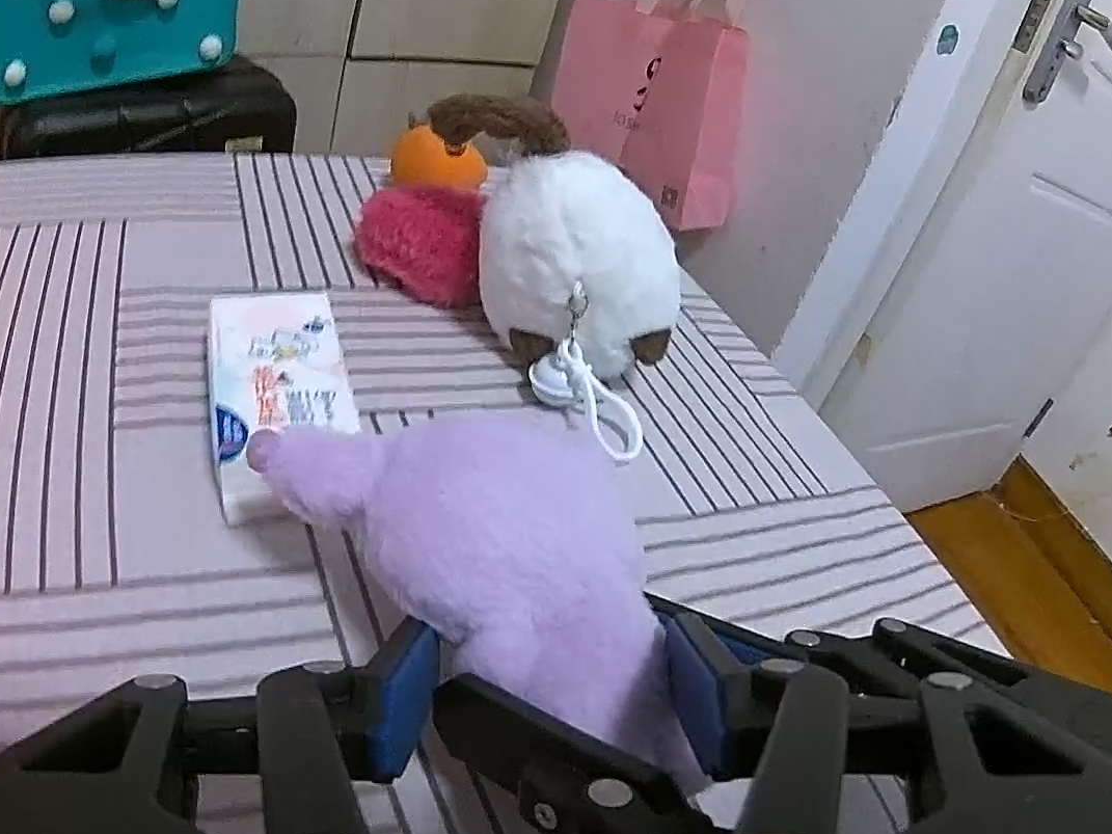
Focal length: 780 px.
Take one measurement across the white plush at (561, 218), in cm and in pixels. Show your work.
Actual size ≈ 11.0 cm
Edge pixels: (526, 96), (609, 384)
Size in pixels = √((609 - 526)² + (384 - 96)²) = 300 px
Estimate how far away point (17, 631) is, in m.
0.15
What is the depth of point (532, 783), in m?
0.12
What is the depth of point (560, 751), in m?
0.12
